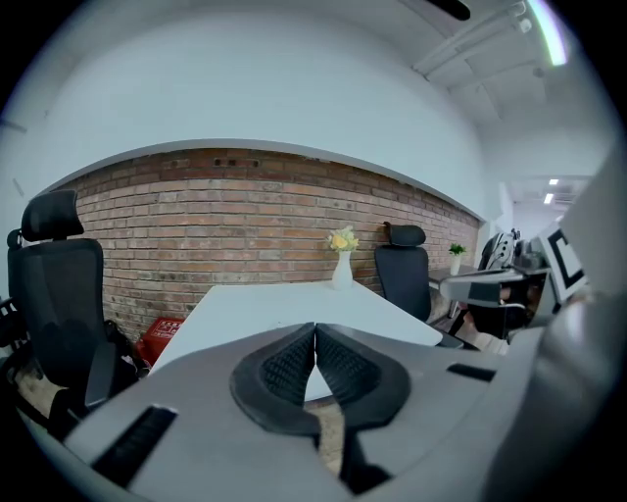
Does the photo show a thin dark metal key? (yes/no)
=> No.
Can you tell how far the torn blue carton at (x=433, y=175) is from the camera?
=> Not visible.
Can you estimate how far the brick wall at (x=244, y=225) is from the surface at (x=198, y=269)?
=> ~33.7 cm.
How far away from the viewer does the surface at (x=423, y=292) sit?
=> ~87.9 cm.
